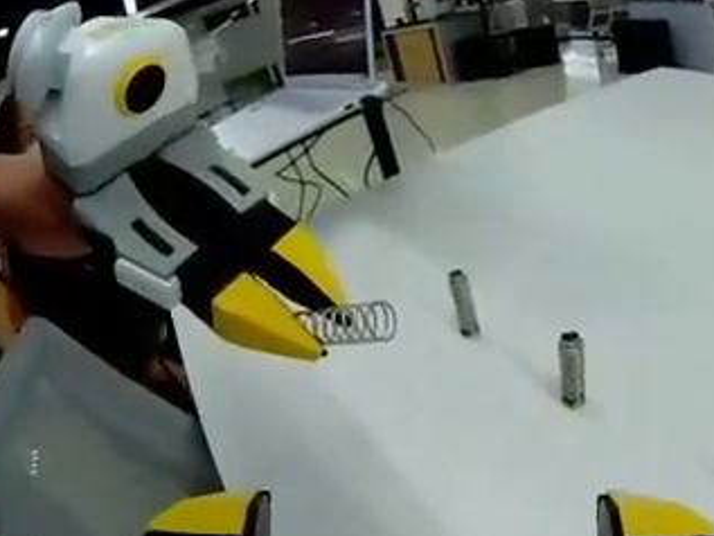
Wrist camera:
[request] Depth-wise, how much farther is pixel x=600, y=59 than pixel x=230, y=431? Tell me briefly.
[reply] In this image, pixel x=600, y=59 is behind pixel x=230, y=431 by roughly 3789 mm.
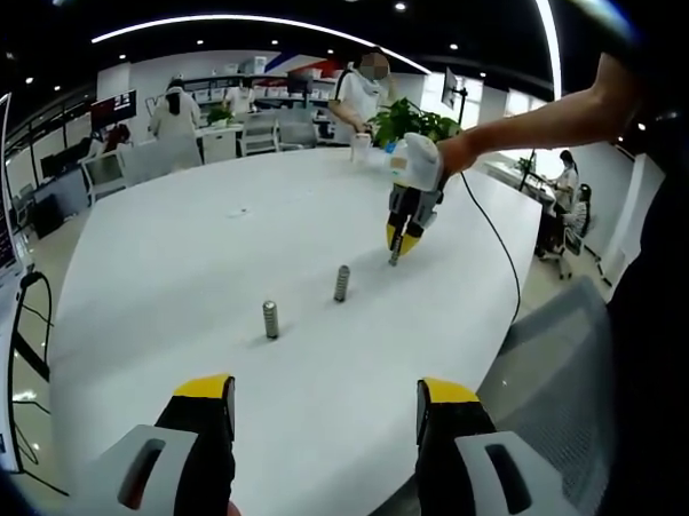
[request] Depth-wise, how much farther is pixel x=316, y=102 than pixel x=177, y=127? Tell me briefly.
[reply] In this image, pixel x=316, y=102 is behind pixel x=177, y=127 by roughly 2997 mm.
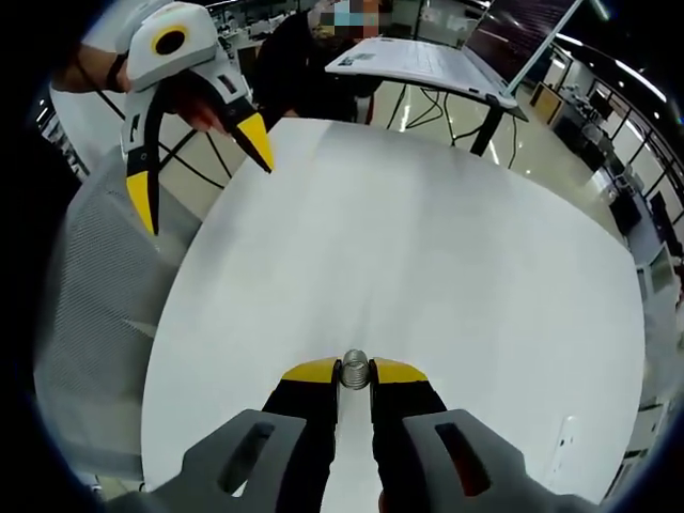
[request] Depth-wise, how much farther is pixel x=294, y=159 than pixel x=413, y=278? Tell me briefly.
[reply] In this image, pixel x=294, y=159 is behind pixel x=413, y=278 by roughly 76 mm.
